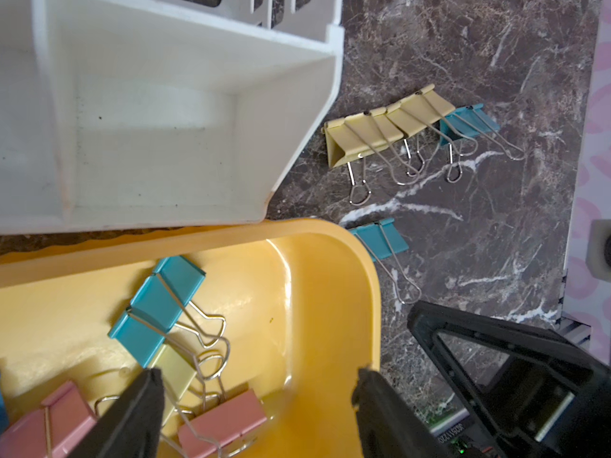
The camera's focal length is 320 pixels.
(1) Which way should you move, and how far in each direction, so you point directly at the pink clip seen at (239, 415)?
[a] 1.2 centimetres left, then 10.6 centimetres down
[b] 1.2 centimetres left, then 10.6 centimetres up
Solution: a
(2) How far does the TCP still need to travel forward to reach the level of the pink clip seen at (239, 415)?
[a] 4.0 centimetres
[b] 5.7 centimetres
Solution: b
